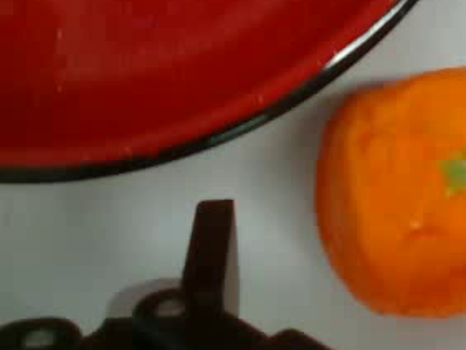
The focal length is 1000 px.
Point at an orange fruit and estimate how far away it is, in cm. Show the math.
Position in the image: (435, 172)
Edge pixels: (411, 80), (461, 313)
Apparent size = sqrt((461 - 411)^2 + (313 - 80)^2) = 238 px
Physical size ≈ 5.2 cm
Distance from the camera = focal length * physical size / apparent size = 1000 * 5.2 / 238 = 21.8 cm
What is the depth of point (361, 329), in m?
0.254
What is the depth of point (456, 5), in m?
0.267
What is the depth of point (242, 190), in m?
0.260
